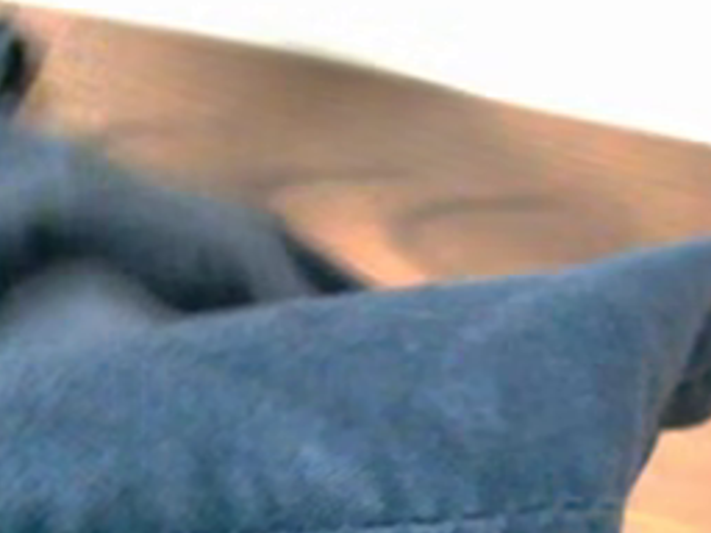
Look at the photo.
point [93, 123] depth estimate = 23.2 inches
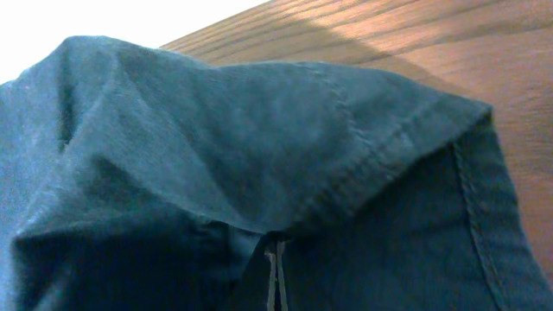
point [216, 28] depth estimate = 6.0 inches
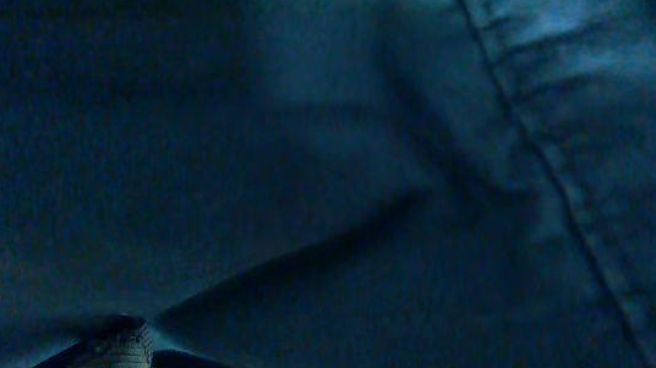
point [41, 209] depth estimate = 3.9 inches
